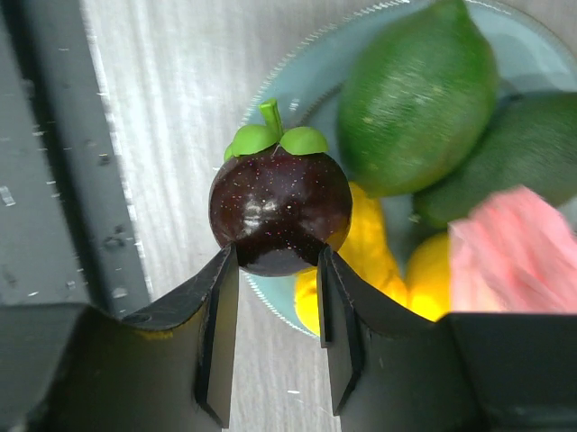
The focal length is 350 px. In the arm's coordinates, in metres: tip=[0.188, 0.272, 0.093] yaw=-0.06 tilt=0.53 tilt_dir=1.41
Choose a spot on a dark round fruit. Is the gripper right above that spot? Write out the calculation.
Dark round fruit: at (281, 204)
Where the gripper would land: (283, 258)
Gap right in the picture ~ -0.001 m
Gap up in the picture ~ 0.026 m
Picture right, in the arm's axes = (cos(yaw), sin(yaw)) = (cos(-0.06), sin(-0.06)) = (0.998, -0.060)
Picture up, in the arm's axes = (-sin(yaw), cos(yaw)) = (0.060, 0.998)
Move = gap right * picture right + gap up * picture up = -0.001 * (0.998, -0.060) + 0.026 * (0.060, 0.998) = (0.001, 0.026) m
New position = tip + move = (0.188, 0.272) + (0.001, 0.026) = (0.189, 0.298) m
Distance to move = sqrt(0.001**2 + 0.026**2) = 0.026 m
Lined up (within 0.02 m)? 0.026 >= 0.02, so no
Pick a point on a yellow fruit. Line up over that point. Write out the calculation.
Yellow fruit: at (365, 252)
Where the gripper would land: (283, 258)
Gap right in the picture ~ 0.045 m
Gap up in the picture ~ -0.014 m
Picture right, in the arm's axes = (cos(yaw), sin(yaw)) = (cos(-0.06), sin(-0.06)) = (0.998, -0.060)
Picture up, in the arm's axes = (-sin(yaw), cos(yaw)) = (0.060, 0.998)
Move = gap right * picture right + gap up * picture up = 0.045 * (0.998, -0.060) + (-0.014) * (0.060, 0.998) = (0.044, -0.017) m
New position = tip + move = (0.188, 0.272) + (0.044, -0.017) = (0.232, 0.255) m
Distance to move = sqrt(0.044**2 + (-0.017)**2) = 0.047 m
Lined up to begin with (within 0.02 m)? 0.047 >= 0.02, so no
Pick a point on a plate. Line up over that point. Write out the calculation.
Plate: at (535, 62)
Where the gripper would land: (283, 258)
Gap right in the picture ~ 0.133 m
Gap up in the picture ~ 0.082 m
Picture right, in the arm's axes = (cos(yaw), sin(yaw)) = (cos(-0.06), sin(-0.06)) = (0.998, -0.060)
Picture up, in the arm's axes = (-sin(yaw), cos(yaw)) = (0.060, 0.998)
Move = gap right * picture right + gap up * picture up = 0.133 * (0.998, -0.060) + 0.082 * (0.060, 0.998) = (0.138, 0.074) m
New position = tip + move = (0.188, 0.272) + (0.138, 0.074) = (0.326, 0.346) m
Distance to move = sqrt(0.138**2 + 0.074**2) = 0.157 m
Lined up to begin with (within 0.02 m)? 0.157 >= 0.02, so no
